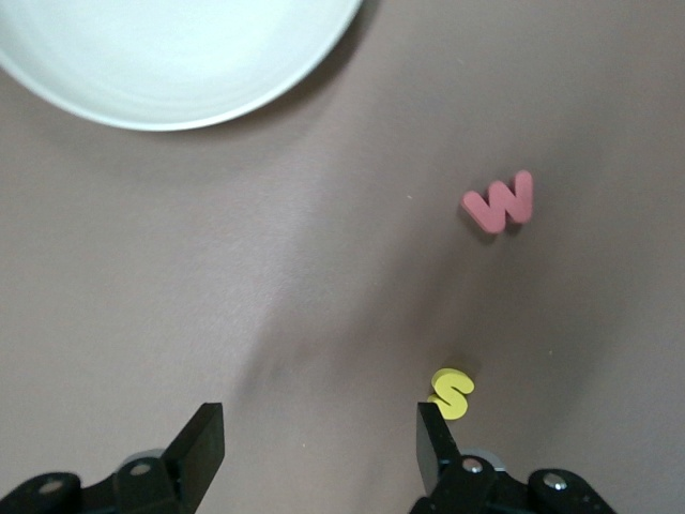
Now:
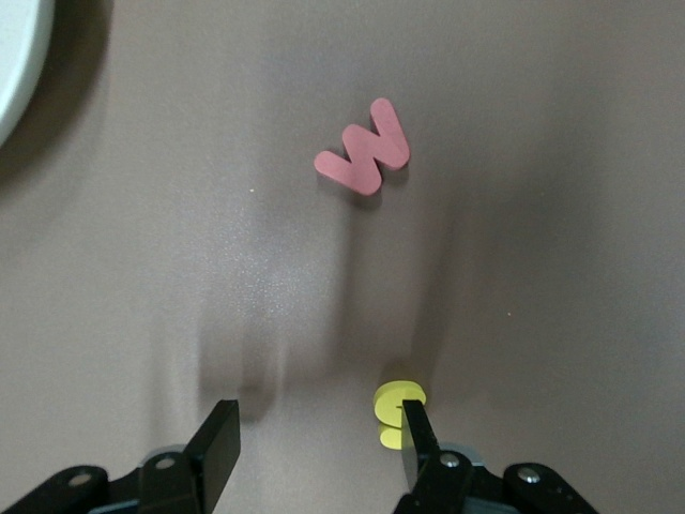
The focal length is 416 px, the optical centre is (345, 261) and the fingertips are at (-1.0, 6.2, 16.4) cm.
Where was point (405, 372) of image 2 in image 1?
[461, 364]
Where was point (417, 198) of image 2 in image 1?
[520, 248]
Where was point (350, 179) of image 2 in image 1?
[484, 217]
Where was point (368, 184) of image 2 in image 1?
[494, 226]
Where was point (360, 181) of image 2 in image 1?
[489, 221]
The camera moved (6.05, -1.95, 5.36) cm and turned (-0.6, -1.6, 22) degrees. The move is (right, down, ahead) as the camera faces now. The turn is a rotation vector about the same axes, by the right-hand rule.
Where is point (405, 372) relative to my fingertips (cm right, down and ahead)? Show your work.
In image 1: (461, 364)
Lens distortion: small
Without the rotation = (461, 364) rotated by (0.6, 1.6, -22) degrees = (503, 307)
Disparity in x = 503 - 405 = 98 px
Pixels from centre = 503 - 345 = 158 px
Depth = (focal length · move right - pixels from centre · move ahead) / disparity = (416 · 6.05 - 158 · 5.36) / 98 = (2516.8 - 846.88) / 98 = 1669.92 / 98 = 17.0 cm
Right of the camera = (x - centre x) · depth / focal length = (405 - 345) · 17.0 / 416 = 2.5 cm
Down from the camera = (y - centre y) · depth / focal length = (372 - 261) · 17.0 / 416 = 4.5 cm
From the fingertips = (right, down, depth) - fingertips = (2.5, 4.5, 17.0) - (-1.0, 6.2, 16.4) = (3.5, -1.7, 0.6) cm
Would closing now pinch that exact spot? maybe
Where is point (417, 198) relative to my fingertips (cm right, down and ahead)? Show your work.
In image 1: (520, 248)
Lens distortion: small
Without the rotation = (520, 248) rotated by (0.6, 1.6, -22) degrees = (515, 176)
Disparity in x = 515 - 417 = 98 px
Pixels from centre = 515 - 345 = 170 px
Depth = (focal length · move right - pixels from centre · move ahead) / disparity = (416 · 6.05 - 170 · 5.36) / 98 = (2516.8 - 911.2) / 98 = 1605.6 / 98 = 16.4 cm
Right of the camera = (x - centre x) · depth / focal length = (417 - 345) · 16.4 / 416 = 2.8 cm
Down from the camera = (y - centre y) · depth / focal length = (198 - 261) · 16.4 / 416 = -2.5 cm
From the fingertips = (right, down, depth) - fingertips = (2.8, -2.5, 16.4) - (-1.0, 6.2, 16.4) = (3.8, -8.7, 0.0) cm
Would closing now pinch that exact spot? no
